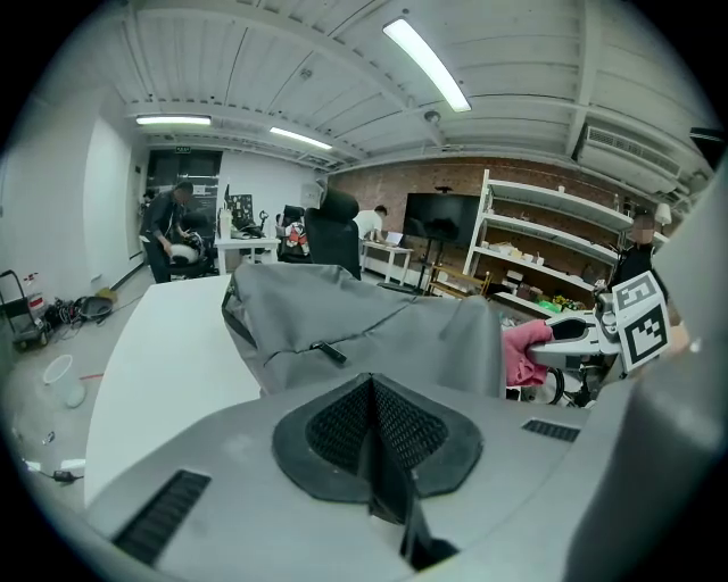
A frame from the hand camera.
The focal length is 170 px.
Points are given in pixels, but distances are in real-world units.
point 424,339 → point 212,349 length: 0.34 m
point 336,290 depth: 0.37 m
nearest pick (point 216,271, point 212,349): point 212,349
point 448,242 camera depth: 2.44 m
